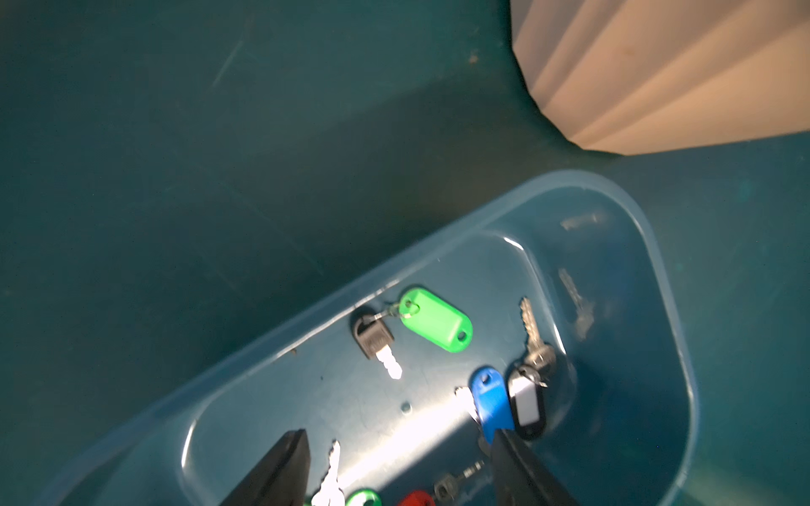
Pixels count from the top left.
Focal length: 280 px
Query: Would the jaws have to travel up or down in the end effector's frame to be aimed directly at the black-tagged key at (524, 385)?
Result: down
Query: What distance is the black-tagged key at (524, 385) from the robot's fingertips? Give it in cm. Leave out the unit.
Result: 11.6
